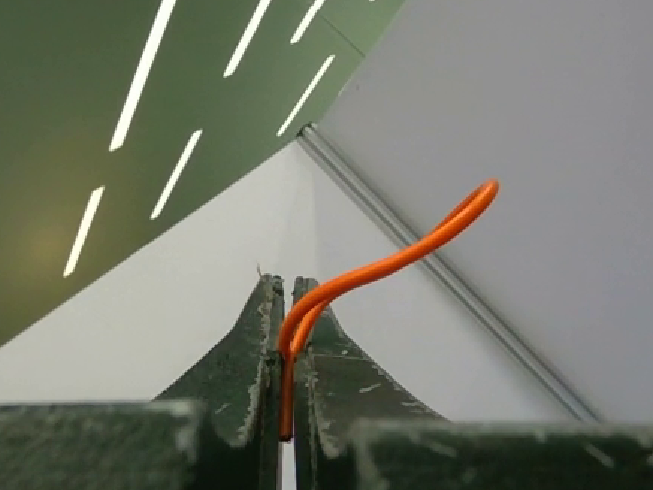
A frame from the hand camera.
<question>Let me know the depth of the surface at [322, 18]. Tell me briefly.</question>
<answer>It's about 166.7 cm away.</answer>
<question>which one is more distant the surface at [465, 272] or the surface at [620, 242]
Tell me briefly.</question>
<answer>The surface at [465, 272], by depth.</answer>
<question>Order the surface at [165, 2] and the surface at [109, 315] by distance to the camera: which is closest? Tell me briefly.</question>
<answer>The surface at [109, 315] is closer to the camera.</answer>
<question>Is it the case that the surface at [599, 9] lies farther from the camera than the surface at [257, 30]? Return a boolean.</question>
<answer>false</answer>
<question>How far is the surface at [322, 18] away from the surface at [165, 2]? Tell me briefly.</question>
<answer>Close to 44.1 cm.</answer>
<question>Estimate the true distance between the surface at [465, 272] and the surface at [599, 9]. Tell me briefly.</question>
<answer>Roughly 46.5 cm.</answer>
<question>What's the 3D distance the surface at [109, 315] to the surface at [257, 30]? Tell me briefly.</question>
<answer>Around 95.7 cm, point to point.</answer>
